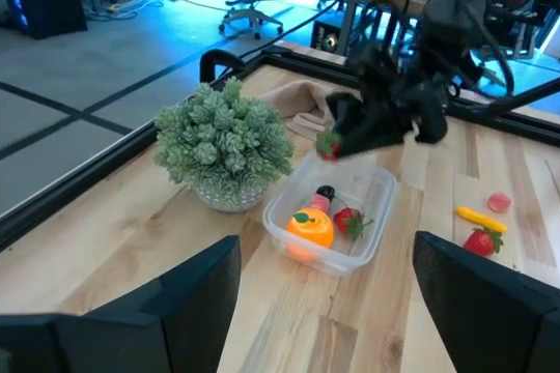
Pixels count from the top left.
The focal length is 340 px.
For the fingers to line up with the strawberry at <483, 244>, the hand should shift 9 inches right.
The gap between the jaw tips and the orange round toy fruit is about 10 inches.
Depth-wise, along the approach, the strawberry at <483, 244> lies in front of the fingers by 10 inches.
